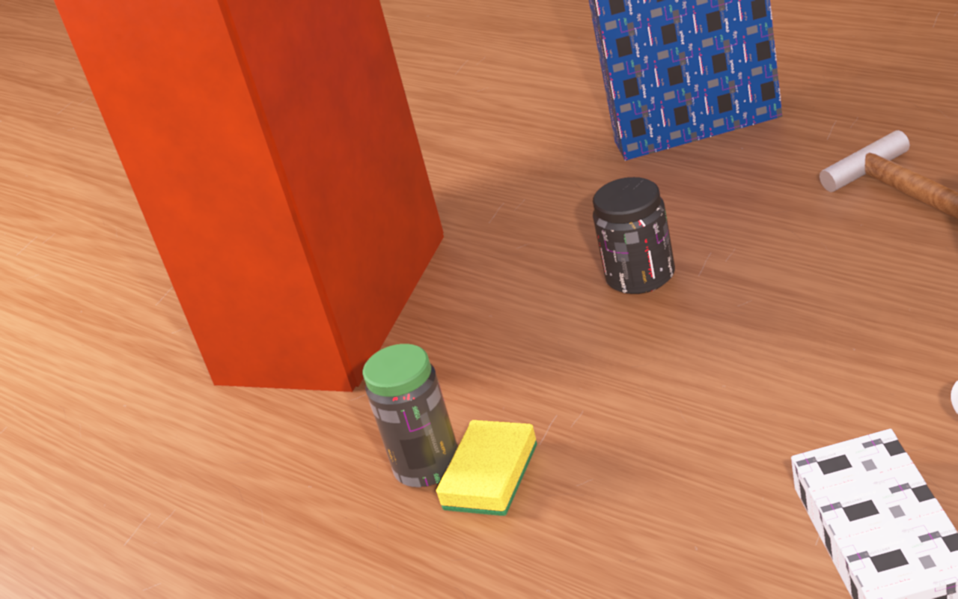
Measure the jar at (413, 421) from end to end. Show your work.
True size ≈ 13.9 cm
Opposite edges: (389, 346), (434, 483)
Size in the image = √((434 - 389)² + (483 - 346)²) = 144 px
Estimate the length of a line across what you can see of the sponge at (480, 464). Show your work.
True size ≈ 6.9 cm
Opposite edges: (455, 453), (520, 481)
Size in the image = √((520 - 455)² + (481 - 453)²) = 71 px
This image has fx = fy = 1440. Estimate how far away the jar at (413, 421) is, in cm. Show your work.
Distance = focal length · true size / size in the image = 1440 · 13.9 / 144 = 139.0 cm
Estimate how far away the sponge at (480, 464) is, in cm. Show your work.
Distance = focal length · true size / size in the image = 1440 · 6.9 / 71 = 139.9 cm
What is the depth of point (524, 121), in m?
1.912
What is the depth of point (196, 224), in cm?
143.7
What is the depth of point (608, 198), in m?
1.513
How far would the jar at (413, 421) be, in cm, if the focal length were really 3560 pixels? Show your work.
Distance = focal length · true size / size in the image = 3560 · 13.9 / 144 = 343.6 cm
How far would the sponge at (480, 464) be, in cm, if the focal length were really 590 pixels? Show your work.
Distance = focal length · true size / size in the image = 590 · 6.9 / 71 = 57.3 cm
